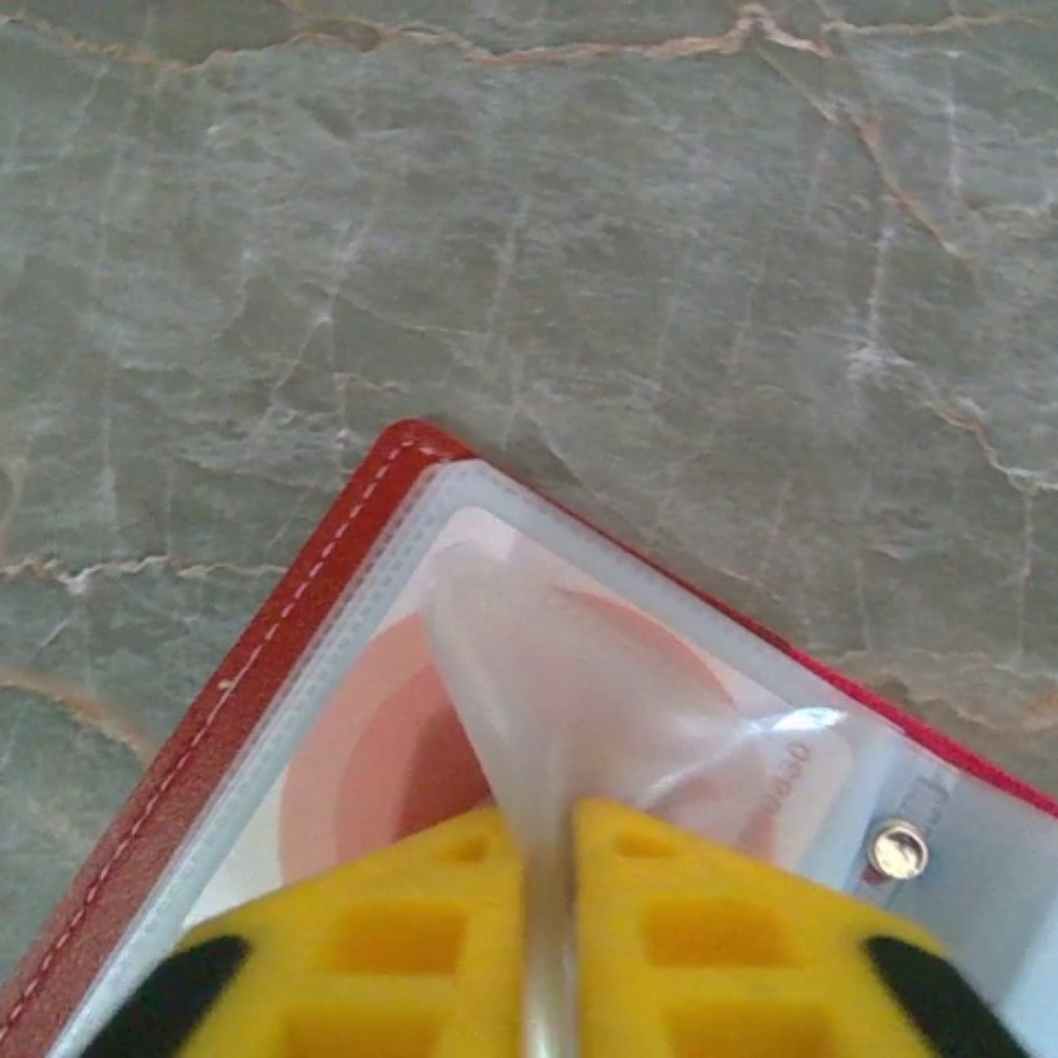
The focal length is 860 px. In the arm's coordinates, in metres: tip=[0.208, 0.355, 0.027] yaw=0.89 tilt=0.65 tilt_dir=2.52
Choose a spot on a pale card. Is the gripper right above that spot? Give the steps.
Pale card: pixel (358, 761)
Where the gripper would land: (561, 829)
Gap right in the picture ≈ -0.025 m
Gap up in the picture ≈ 0.008 m
Picture right, in the arm's axes = (cos(yaw), sin(yaw)) = (cos(0.89), sin(0.89)) = (0.629, 0.777)
Picture up, in the arm's axes = (-sin(yaw), cos(yaw)) = (-0.777, 0.629)
Move = gap right * picture right + gap up * picture up = -0.025 * (0.629, 0.777) + 0.008 * (-0.777, 0.629) = (-0.022, -0.014) m
Target = tip + move = (0.208, 0.355) + (-0.022, -0.014) = (0.186, 0.341) m
Length of the move = sqrt((-0.022)^2 + (-0.014)^2) = 0.026 m
Lined up (within 0.02 m)? 0.026 >= 0.02, so no
